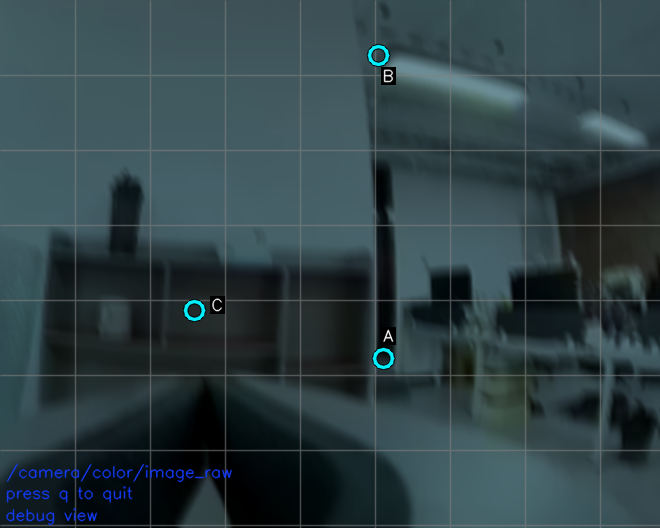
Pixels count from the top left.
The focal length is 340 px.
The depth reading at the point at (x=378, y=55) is 2169 millimeters.
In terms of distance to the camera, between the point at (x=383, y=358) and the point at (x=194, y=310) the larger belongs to the point at (x=383, y=358).
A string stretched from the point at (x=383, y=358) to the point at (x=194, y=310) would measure 3847 millimeters.
